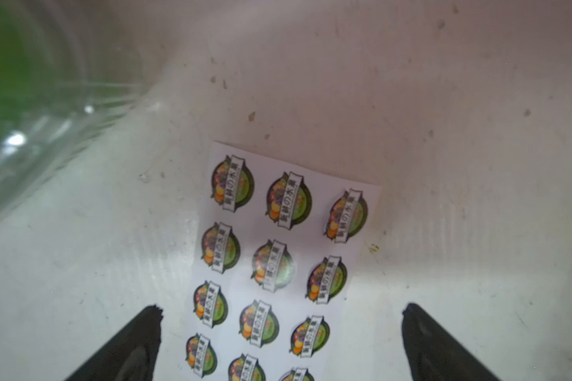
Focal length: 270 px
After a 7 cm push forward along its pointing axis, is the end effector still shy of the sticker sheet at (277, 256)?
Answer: Nope.
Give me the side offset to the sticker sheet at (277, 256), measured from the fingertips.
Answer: Left 0.4 cm.
